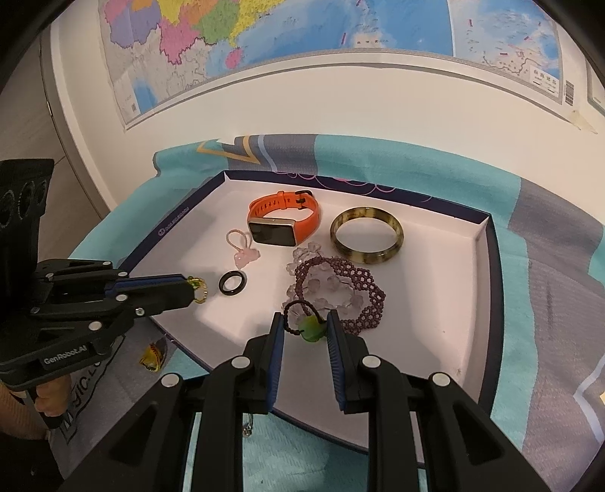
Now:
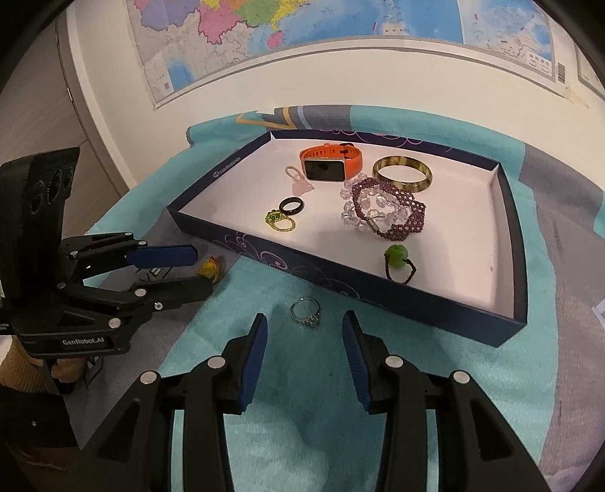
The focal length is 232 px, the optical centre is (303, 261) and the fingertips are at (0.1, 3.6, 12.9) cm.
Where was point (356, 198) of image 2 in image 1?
[301, 280]
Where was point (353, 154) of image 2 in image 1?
[311, 205]
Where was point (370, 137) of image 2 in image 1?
[332, 183]
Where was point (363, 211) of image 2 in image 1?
[308, 300]
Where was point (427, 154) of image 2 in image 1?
[400, 204]
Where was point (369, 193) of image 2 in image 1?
[320, 270]
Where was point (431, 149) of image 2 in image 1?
[405, 198]
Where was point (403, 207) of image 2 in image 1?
[358, 293]
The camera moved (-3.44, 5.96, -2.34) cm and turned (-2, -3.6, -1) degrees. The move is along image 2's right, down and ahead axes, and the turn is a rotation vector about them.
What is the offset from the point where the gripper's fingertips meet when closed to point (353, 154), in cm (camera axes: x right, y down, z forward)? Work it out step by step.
In image 1: (311, 205)
Lens distortion: too large to triangulate
Depth by eye ≈ 24.0 cm
Right of the camera ≈ 5.7 cm
Down from the camera ≈ -12.2 cm
Offset = (right, down, depth) − fingertips = (5.7, -12.2, 24.0) − (0.1, 3.6, 12.9) = (5.6, -15.8, 11.1) cm
Between the fingers? no
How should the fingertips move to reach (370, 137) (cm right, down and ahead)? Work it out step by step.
In image 1: (332, 183)
Lens distortion: too large to triangulate
Depth by eye ≈ 23.0 cm
Right of the camera ≈ 7.6 cm
Down from the camera ≈ -14.2 cm
Offset = (right, down, depth) − fingertips = (7.6, -14.2, 23.0) − (0.1, 3.6, 12.9) = (7.5, -17.8, 10.1) cm
Between the fingers? no
